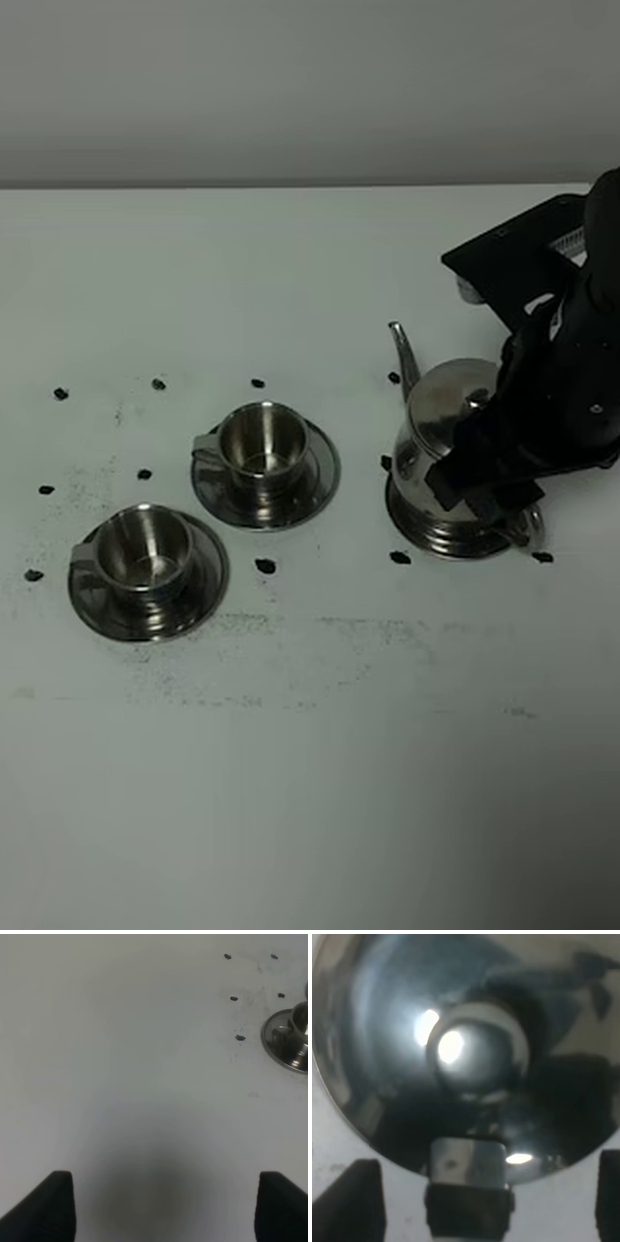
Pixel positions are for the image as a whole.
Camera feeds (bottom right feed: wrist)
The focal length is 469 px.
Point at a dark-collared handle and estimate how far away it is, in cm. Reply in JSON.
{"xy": [468, 1188], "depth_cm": 10.0}
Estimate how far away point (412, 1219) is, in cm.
20.1
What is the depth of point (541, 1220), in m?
0.200
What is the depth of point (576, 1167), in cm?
19.6
